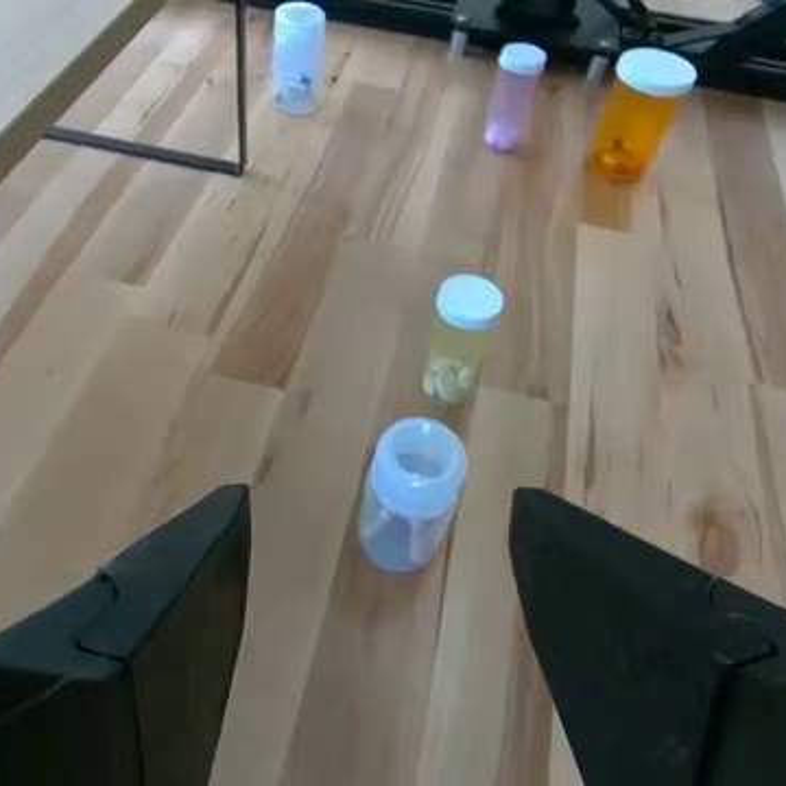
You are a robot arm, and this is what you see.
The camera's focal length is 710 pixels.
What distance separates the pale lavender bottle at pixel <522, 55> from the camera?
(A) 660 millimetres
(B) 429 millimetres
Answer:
(B) 429 millimetres
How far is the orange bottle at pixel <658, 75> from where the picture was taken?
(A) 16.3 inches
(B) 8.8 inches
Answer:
(A) 16.3 inches
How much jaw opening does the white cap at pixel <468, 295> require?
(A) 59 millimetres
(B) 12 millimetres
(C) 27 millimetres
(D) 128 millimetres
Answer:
(C) 27 millimetres
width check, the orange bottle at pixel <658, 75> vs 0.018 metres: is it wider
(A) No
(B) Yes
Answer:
(B) Yes
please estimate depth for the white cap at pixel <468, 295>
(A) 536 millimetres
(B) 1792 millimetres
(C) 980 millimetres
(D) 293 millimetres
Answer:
(D) 293 millimetres
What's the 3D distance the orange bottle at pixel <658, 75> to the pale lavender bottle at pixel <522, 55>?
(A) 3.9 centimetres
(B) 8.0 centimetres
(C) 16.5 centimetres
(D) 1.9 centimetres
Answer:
(B) 8.0 centimetres
